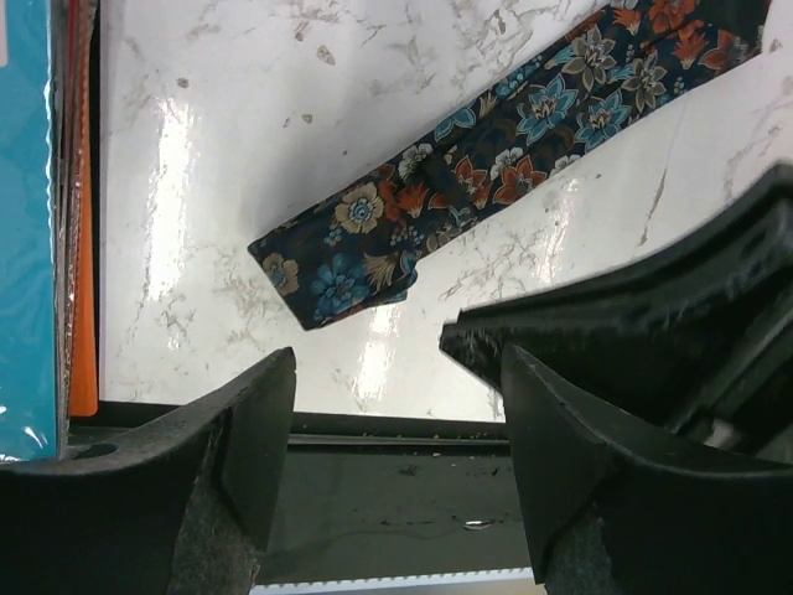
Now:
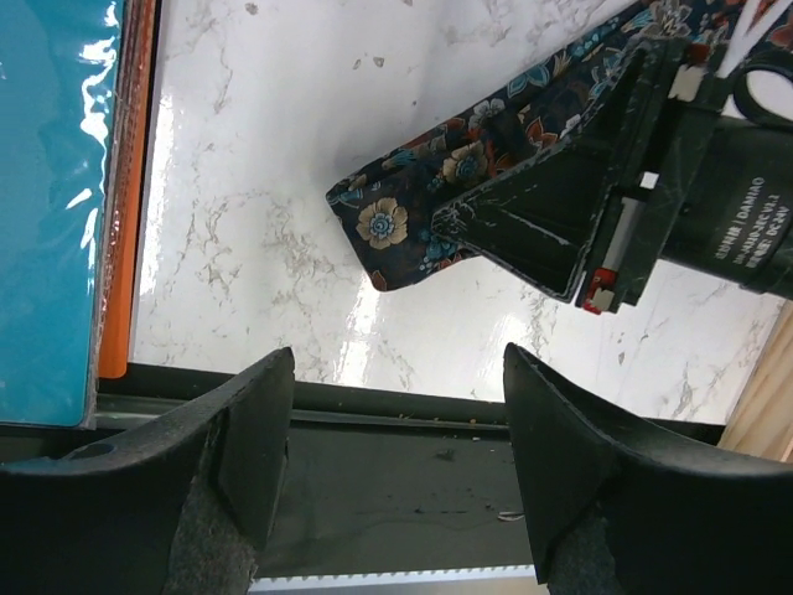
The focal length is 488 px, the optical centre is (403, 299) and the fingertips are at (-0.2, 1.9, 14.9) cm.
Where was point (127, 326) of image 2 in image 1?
[94, 369]
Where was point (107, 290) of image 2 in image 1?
[69, 342]
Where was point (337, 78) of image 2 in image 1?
[269, 137]
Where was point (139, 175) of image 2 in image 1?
[90, 242]
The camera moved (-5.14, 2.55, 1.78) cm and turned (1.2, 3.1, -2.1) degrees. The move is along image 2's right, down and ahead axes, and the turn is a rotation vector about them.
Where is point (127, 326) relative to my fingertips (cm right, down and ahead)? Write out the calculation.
In image 1: (94, 369)
Lens distortion: small
With the camera's turn undone = (94, 369) rotated by (-1.2, -3.1, 2.1) degrees = (52, 370)
Shift in x = 52 - 127 = -75 px
Pixels from centre = 52 - 403 = -351 px
Depth = (focal length * move right - pixels from centre * move ahead) / shift = (488 * (-5.14) - (-351) * 1.78) / (-75) = (-2508.32 - (-624.78)) / (-75) = -1883.54 / (-75) = 25.1 cm
Right of the camera ≈ -14.4 cm
Down from the camera ≈ 1.4 cm
Offset = (right, down, depth) - fingertips = (-14.4, 1.4, 25.1) - (-0.2, 1.9, 14.9) = (-14.2, -0.5, 10.2) cm
If I closed now, would that point be between the fingertips? no
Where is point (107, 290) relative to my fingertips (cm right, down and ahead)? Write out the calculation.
In image 1: (69, 342)
Lens distortion: small
With the camera's turn undone = (69, 342) rotated by (-1.2, -3.1, 2.1) degrees = (26, 341)
Shift in x = 26 - 107 = -81 px
Pixels from centre = 26 - 403 = -377 px
Depth = (focal length * move right - pixels from centre * move ahead) / shift = (488 * (-5.14) - (-377) * 1.78) / (-81) = (-2508.32 - (-671.06)) / (-81) = -1837.26 / (-81) = 22.7 cm
Right of the camera ≈ -14.0 cm
Down from the camera ≈ -0.4 cm
Offset = (right, down, depth) - fingertips = (-14.0, -0.4, 22.7) - (-0.2, 1.9, 14.9) = (-13.8, -2.3, 7.8) cm
If I closed now, would that point be between the fingertips? no
